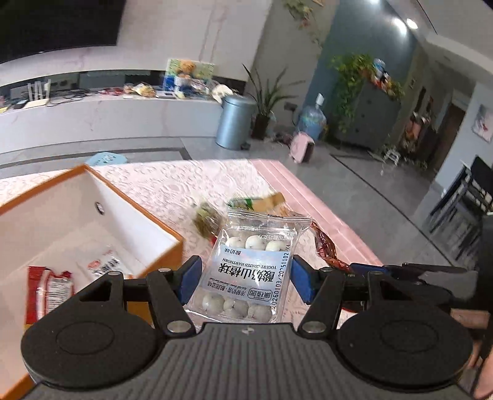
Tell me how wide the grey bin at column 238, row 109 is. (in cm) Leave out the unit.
23.4
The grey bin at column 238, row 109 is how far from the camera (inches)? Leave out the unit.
62.7
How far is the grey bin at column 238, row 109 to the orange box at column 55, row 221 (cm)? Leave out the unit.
154.2
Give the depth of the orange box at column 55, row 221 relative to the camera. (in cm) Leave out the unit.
26.3
